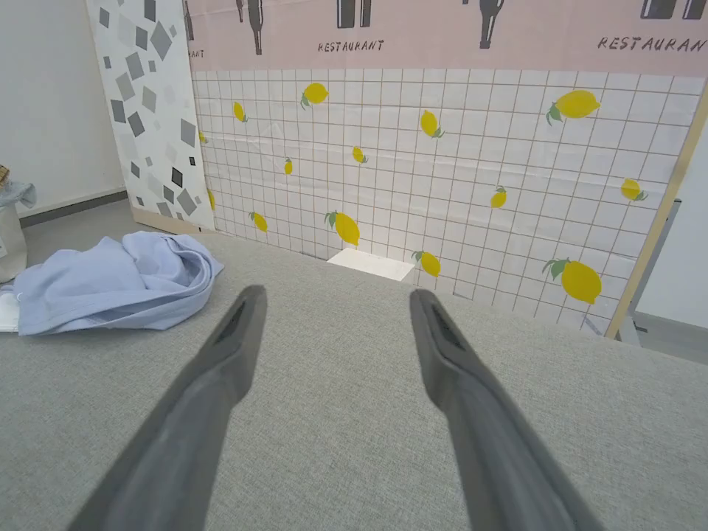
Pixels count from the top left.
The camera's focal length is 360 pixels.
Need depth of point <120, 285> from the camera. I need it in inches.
12.8 in
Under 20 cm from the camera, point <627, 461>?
no
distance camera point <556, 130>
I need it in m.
0.728 m
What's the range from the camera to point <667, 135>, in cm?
65.5 cm
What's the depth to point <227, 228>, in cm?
127.9 cm
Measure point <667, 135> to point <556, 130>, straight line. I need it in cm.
17.5 cm
